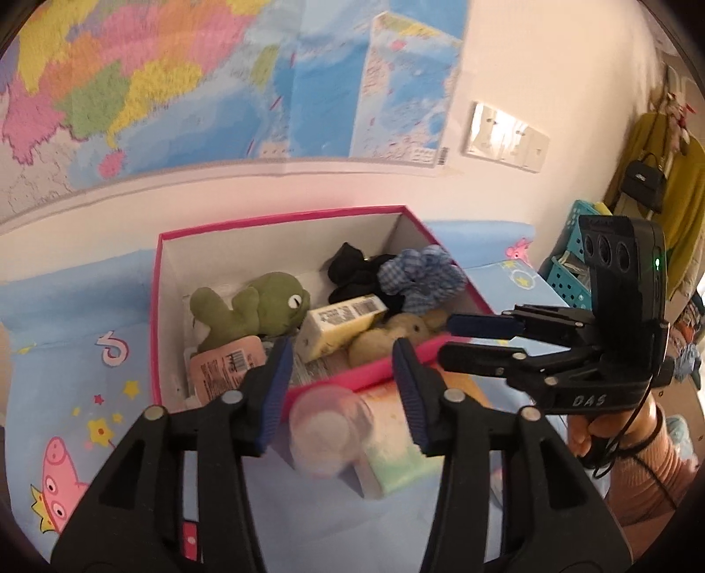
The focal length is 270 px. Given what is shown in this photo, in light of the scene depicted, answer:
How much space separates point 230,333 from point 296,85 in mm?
245

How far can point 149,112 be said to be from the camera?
6.99 inches

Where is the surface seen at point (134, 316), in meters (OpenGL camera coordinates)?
(-0.256, -0.048, -0.261)

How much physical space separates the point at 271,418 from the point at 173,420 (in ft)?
0.106

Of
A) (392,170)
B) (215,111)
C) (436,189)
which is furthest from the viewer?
(436,189)

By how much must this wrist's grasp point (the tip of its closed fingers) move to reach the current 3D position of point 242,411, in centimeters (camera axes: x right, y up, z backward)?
(-3.0, -0.7, 5.9)

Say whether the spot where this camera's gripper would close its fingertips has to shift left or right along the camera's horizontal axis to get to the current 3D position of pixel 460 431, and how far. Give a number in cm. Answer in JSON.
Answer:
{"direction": "right", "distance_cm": 3.2}

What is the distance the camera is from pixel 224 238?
0.840 feet

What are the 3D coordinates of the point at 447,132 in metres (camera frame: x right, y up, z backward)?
(0.146, 0.199, -0.317)

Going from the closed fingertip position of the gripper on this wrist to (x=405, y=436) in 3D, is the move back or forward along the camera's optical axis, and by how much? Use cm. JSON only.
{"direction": "forward", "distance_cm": 3.9}

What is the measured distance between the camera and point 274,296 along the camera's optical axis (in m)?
0.245

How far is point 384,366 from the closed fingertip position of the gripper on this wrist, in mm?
63

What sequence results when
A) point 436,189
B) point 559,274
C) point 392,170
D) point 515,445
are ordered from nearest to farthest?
point 515,445 < point 392,170 < point 436,189 < point 559,274

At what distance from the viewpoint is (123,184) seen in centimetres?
21.1

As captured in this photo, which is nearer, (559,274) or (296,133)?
(296,133)

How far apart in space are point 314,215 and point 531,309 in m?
0.229

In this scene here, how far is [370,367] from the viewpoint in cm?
17.1

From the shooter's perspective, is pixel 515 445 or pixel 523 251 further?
pixel 523 251

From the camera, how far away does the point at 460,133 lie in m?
0.323

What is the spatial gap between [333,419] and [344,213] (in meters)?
0.226

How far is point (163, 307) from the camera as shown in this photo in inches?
7.56

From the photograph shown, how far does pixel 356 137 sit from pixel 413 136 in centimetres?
8.0

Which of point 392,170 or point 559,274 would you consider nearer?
point 392,170

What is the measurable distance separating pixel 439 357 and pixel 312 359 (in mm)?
118

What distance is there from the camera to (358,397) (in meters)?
0.135

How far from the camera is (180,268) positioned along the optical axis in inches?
10.07

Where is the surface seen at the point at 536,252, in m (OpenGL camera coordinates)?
(0.588, 0.074, -0.663)
